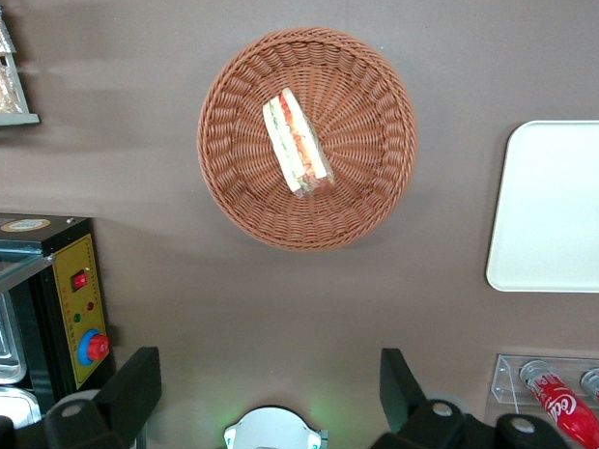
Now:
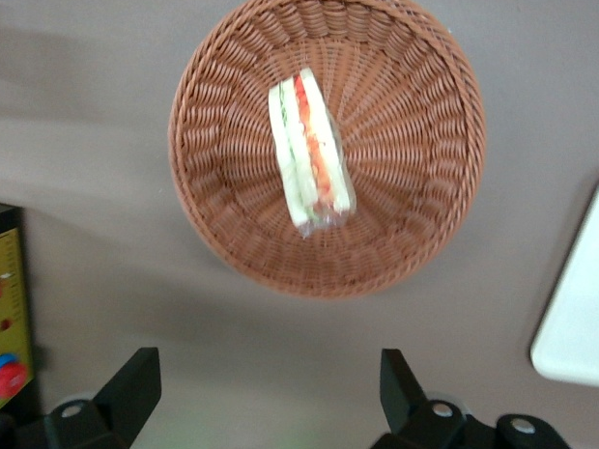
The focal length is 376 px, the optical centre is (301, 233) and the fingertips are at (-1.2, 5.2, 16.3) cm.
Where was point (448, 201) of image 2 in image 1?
[398, 165]
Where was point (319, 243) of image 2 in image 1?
[313, 211]
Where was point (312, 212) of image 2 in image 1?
[302, 181]
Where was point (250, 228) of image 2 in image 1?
[262, 207]
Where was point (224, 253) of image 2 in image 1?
[246, 226]
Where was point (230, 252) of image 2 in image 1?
[250, 225]
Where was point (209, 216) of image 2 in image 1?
[232, 201]
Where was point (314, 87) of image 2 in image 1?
[293, 100]
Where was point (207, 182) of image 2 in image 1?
[227, 177]
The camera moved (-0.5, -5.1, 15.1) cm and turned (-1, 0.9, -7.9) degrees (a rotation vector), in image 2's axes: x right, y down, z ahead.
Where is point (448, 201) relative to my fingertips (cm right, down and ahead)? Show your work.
Match in image 1: (398, 165)
Lens distortion: small
With the camera's turn undone = (398, 165) rotated by (1, -0.9, 7.9) degrees = (401, 172)
Parallax in x = 401 - 448 = -47 px
Pixels from centre = 401 - 301 = 100 px
Depth = (focal length * move right - pixels from centre * move ahead) / parallax = (376 * (-0.5) - 100 * 15.1) / (-47) = (-188 - 1510) / (-47) = -1698 / (-47) = 36.1 cm
Right of the camera ≈ 14.3 cm
Down from the camera ≈ -3.2 cm
Offset = (right, down, depth) - fingertips = (14.3, -3.2, 36.1) - (-1.2, 5.2, 16.3) = (15.5, -8.4, 19.8) cm
Between the fingers? no
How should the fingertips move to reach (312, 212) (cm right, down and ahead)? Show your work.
Match in image 1: (302, 181)
Lens distortion: small
With the camera's turn undone = (302, 181) rotated by (1, -0.9, 7.9) degrees = (304, 175)
Parallax in y = 175 - 212 = -37 px
Pixels from centre = 175 - 233 = -58 px
Depth = (focal length * move down - pixels from centre * move ahead) / parallax = (376 * (-5.1) - (-58) * 15.1) / (-37) = (-1917.6 - (-875.8)) / (-37) = -1041.8 / (-37) = 28.2 cm
Right of the camera = (x - centre x) * depth / focal length = (312 - 301) * 28.2 / 376 = 0.8 cm
Down from the camera = (y - centre y) * depth / focal length = (212 - 233) * 28.2 / 376 = -1.6 cm
Offset = (right, down, depth) - fingertips = (0.8, -1.6, 28.2) - (-1.2, 5.2, 16.3) = (2.0, -6.8, 11.9) cm
Between the fingers? no
